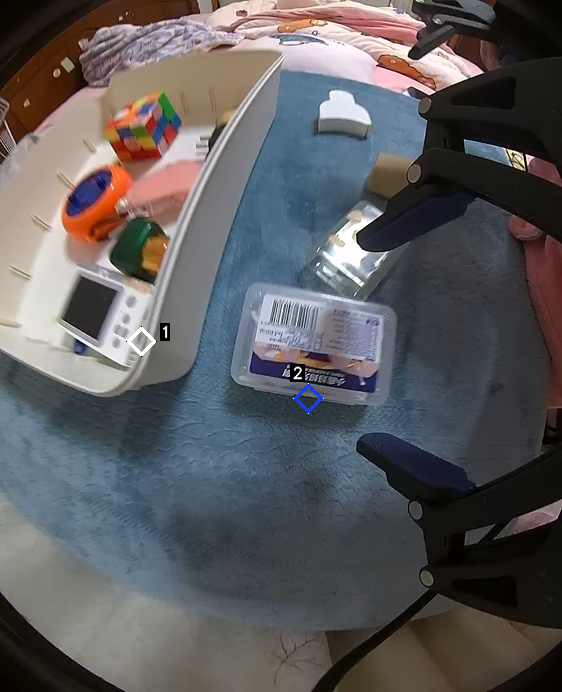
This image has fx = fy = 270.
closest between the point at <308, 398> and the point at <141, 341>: point at <141, 341>
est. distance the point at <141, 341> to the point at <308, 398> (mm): 112
